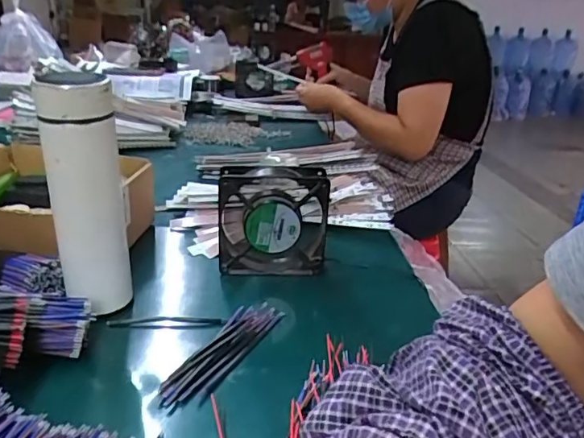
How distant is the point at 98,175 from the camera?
1.554ft

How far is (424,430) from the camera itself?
0.885 ft

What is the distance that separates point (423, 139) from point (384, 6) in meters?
0.303

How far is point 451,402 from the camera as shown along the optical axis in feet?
0.910

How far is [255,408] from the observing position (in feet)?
1.348

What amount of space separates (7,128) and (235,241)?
0.571m

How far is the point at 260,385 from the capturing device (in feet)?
1.439

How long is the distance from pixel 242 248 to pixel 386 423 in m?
0.363

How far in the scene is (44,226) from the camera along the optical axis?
21.54 inches

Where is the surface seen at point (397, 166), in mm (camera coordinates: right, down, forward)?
(237, -119, 1185)

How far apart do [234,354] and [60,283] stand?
0.189 meters

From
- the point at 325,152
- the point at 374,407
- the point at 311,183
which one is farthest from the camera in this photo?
the point at 325,152

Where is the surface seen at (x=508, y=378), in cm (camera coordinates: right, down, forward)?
(12.7, 9.4, 31.2)

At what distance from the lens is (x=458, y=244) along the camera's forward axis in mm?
2208

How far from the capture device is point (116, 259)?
52.2 cm

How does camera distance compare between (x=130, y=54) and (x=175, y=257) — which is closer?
(x=175, y=257)

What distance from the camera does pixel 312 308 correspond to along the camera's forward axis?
0.601 m

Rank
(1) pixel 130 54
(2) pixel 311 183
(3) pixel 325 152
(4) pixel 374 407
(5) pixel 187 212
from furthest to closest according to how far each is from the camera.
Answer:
(1) pixel 130 54, (3) pixel 325 152, (5) pixel 187 212, (2) pixel 311 183, (4) pixel 374 407

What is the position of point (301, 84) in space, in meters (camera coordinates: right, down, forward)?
(0.023, -0.330, 1.283)

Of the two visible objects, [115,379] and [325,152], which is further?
[325,152]

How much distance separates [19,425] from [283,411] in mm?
187

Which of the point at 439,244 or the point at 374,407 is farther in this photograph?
the point at 439,244

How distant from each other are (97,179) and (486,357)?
1.165 feet
